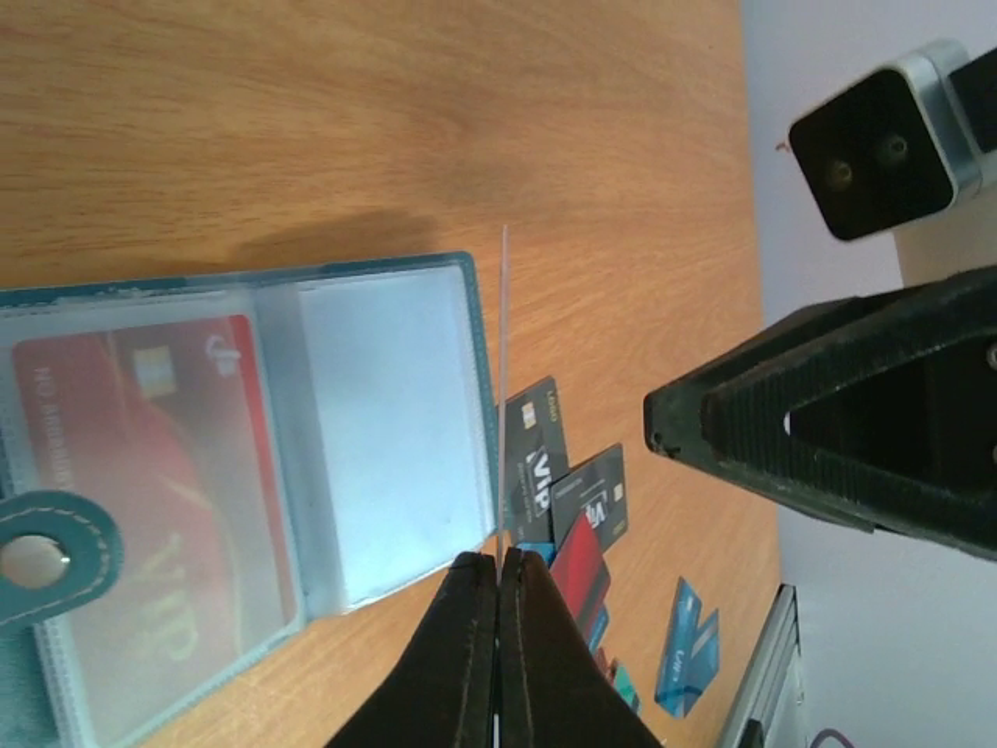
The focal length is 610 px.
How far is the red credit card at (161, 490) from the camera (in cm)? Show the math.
Actual size ≈ 8.5 cm
Edges: (129, 330), (200, 684)
Size in the image = √((200 - 129)² + (684 - 330)²) = 361 px
Distance from the camera = focal length × actual size / size in the image = 610 × 8.5 / 361 = 14.4 cm
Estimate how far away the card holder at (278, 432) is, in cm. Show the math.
Actual size ≈ 10.1 cm
Edges: (233, 274), (265, 655)
Size in the image = √((265 - 233)² + (655 - 274)²) = 382 px
Distance from the camera = focal length × actual size / size in the image = 610 × 10.1 / 382 = 16.1 cm
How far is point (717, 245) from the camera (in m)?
0.514
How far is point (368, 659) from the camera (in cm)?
20.2
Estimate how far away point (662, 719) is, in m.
0.406
